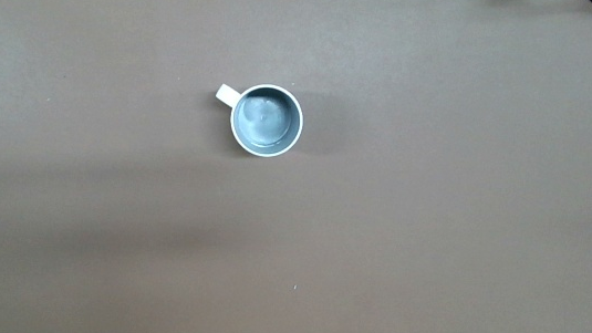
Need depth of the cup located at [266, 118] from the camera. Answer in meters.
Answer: Around 0.586 meters.
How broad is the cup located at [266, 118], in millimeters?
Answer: Maybe 95 millimeters.
